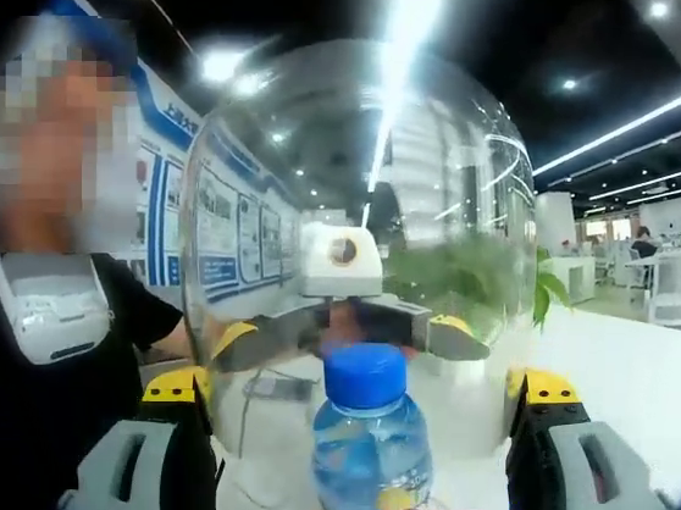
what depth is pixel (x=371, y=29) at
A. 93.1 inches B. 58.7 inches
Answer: B
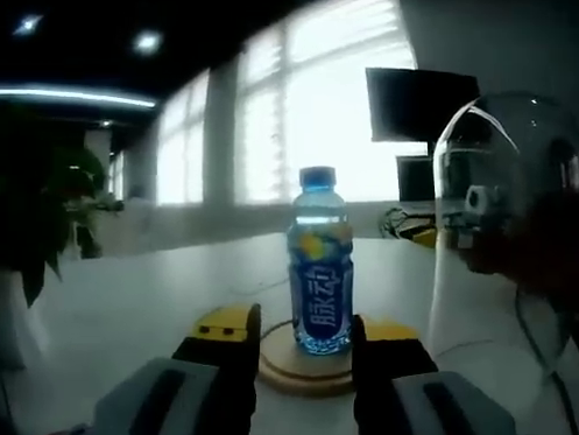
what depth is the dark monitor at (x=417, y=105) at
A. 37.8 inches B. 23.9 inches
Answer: A
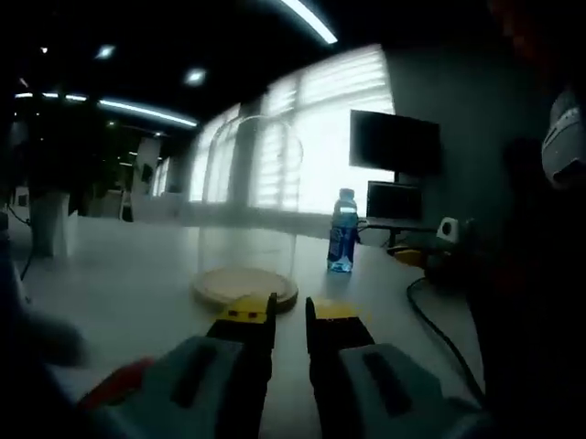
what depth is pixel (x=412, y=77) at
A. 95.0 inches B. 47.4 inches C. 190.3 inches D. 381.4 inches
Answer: B
